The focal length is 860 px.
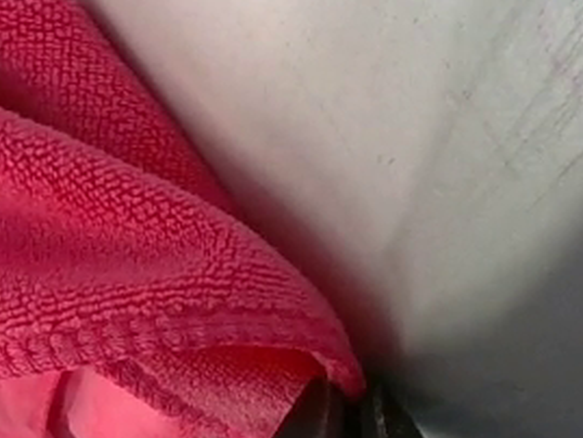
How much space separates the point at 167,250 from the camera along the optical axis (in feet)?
0.408

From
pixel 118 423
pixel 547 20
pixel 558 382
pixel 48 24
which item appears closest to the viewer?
pixel 547 20

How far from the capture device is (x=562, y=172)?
0.084 m

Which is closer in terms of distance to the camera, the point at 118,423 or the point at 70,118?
the point at 70,118

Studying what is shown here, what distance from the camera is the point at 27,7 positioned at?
5.31 inches

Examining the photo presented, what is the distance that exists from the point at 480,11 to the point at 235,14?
0.134 ft

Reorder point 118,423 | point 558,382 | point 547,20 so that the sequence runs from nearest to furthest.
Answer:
point 547,20, point 558,382, point 118,423

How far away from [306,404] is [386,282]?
22 millimetres

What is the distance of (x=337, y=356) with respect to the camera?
130 millimetres

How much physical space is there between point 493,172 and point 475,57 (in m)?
0.014

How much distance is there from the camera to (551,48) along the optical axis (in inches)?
3.00

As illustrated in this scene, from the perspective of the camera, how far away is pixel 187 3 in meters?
0.120

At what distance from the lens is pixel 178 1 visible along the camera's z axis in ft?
0.396

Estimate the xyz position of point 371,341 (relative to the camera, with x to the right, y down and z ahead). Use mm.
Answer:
(13, 20, 137)

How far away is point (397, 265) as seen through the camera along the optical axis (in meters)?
0.118

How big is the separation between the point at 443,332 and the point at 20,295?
0.060 meters

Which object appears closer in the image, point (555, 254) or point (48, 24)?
point (555, 254)

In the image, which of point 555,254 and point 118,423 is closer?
point 555,254

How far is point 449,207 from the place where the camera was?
101mm

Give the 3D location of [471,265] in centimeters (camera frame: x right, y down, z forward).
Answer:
(2.2, 0.6, 10.4)

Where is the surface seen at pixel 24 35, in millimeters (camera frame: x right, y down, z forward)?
(-40, -27, 134)

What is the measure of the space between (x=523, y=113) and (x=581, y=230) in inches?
0.54
